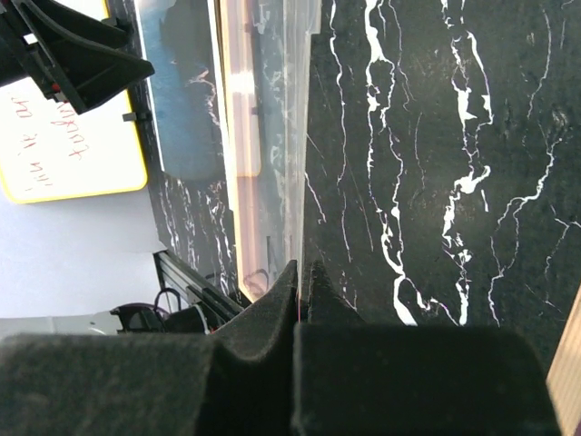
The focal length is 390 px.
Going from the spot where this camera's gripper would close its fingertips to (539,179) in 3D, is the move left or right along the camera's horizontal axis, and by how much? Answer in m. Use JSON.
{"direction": "right", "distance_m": 0.104}

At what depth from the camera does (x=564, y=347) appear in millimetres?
152

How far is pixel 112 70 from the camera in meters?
0.387

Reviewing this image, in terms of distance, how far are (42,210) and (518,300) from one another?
0.864m

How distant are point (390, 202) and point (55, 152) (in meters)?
0.702

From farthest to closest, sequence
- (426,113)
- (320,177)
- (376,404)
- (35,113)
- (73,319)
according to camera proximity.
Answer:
(35,113), (73,319), (320,177), (426,113), (376,404)

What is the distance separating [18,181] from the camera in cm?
76.6

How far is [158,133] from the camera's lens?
0.667 metres

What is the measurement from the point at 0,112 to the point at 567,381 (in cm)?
88.1

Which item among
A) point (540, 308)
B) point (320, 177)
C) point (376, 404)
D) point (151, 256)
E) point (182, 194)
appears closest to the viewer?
point (376, 404)

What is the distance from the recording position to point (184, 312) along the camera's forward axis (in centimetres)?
65.6

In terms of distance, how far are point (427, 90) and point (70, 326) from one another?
1.765 ft

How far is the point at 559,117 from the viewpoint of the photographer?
0.151 metres

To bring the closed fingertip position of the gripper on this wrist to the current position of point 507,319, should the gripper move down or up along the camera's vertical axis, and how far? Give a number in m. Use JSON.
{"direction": "down", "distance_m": 0.033}

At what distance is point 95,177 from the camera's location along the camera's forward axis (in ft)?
2.452

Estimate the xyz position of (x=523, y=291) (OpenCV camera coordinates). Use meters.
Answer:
(0.113, 0.036, 0.181)

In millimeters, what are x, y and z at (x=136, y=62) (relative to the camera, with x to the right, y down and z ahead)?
(-149, -152, 399)

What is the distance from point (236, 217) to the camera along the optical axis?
420 mm

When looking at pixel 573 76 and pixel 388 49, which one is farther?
pixel 388 49

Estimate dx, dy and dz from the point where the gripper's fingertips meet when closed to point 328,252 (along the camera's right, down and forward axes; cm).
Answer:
(2.6, 0.9, 17.1)

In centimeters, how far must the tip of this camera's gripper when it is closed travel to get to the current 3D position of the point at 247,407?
9.8

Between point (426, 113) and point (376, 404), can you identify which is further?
point (426, 113)

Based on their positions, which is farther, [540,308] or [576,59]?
[540,308]

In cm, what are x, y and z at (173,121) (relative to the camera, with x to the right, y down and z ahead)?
(-16.5, -13.8, 57.8)

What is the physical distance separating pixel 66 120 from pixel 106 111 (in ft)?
0.246

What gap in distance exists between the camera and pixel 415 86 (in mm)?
210

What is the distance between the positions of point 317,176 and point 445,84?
0.134 meters
